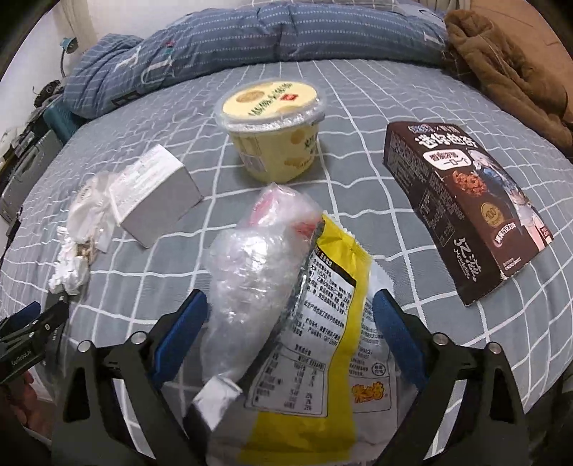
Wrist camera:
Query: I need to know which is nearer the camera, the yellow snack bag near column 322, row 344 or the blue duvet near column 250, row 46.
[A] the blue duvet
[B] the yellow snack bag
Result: [B]
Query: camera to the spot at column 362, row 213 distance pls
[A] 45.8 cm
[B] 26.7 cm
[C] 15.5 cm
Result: [C]
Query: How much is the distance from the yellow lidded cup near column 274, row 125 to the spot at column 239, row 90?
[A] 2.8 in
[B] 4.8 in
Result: [A]
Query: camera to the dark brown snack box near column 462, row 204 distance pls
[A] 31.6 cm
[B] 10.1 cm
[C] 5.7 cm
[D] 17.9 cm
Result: [B]
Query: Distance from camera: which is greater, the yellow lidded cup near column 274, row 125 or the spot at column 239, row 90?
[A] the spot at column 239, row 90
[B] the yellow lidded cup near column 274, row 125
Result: [A]
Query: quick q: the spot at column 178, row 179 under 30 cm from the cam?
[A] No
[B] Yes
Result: [B]
